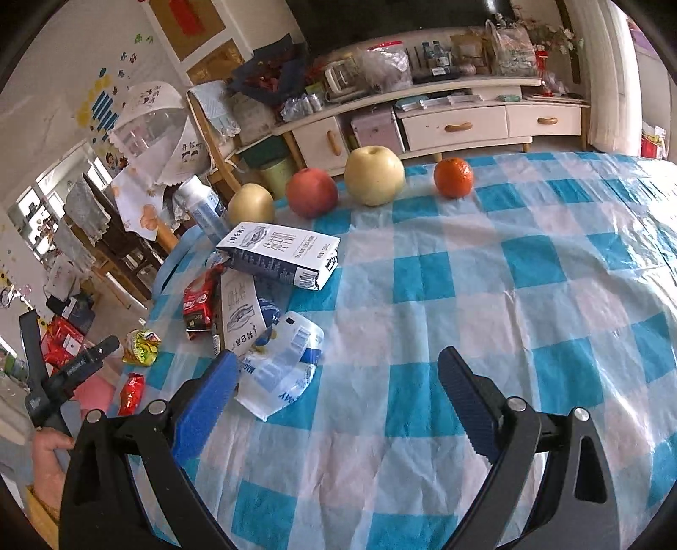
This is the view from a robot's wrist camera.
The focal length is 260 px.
Input: Scanning the photo from right to left, which object comes up first: the white bottle at 204,209 or the apple?
[a] the white bottle
[b] the apple
Output: b
Input: Cutting a strip off one side of this photo to lose the white bottle at 204,209 but keep the apple, which side should I cut, left or right?
[a] right
[b] left
Output: b
Input: Which side, right or left, should the arm veer to avoid clipping the red bag at 198,297?
[a] left
[b] right
Output: b
